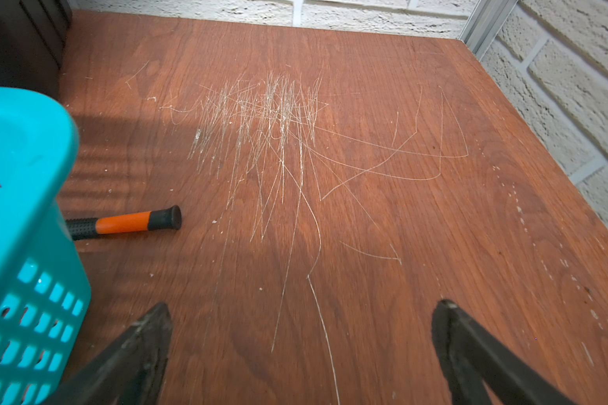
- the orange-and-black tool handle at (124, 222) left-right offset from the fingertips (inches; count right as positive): -4.6
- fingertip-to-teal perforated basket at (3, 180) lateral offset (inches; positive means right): -4.3
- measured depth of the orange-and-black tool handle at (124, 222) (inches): 6.5
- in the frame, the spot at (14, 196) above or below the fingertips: above
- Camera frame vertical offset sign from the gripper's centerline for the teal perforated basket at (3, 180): up
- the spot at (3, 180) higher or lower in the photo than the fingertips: higher
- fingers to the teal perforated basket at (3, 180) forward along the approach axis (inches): 0.7
